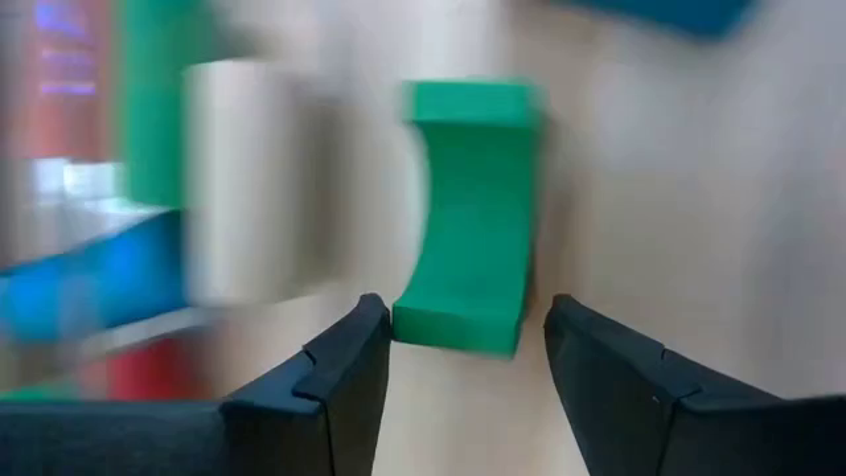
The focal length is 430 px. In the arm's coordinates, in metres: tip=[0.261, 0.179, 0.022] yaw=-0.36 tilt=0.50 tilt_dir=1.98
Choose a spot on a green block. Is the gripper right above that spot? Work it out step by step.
Green block: pixel (477, 119)
Spot straight below the gripper: (466, 316)
Gap right in the image ~ 0.007 m
Gap up in the image ~ 0.046 m
Image right, in the arm's axes = (cos(yaw), sin(yaw)) = (cos(-0.36), sin(-0.36)) = (0.936, -0.352)
Image up, in the arm's axes = (-sin(yaw), cos(yaw)) = (0.352, 0.936)
Move = gap right * image right + gap up * image up = 0.007 * (0.936, -0.352) + 0.046 * (0.352, 0.936) = (0.023, 0.041) m
Target = tip + move = (0.261, 0.179) + (0.023, 0.041) = (0.284, 0.220) m
Length of the move = sqrt(0.023**2 + 0.041**2) = 0.047 m
Lined up (within 0.02 m)? 0.047 >= 0.02, so no
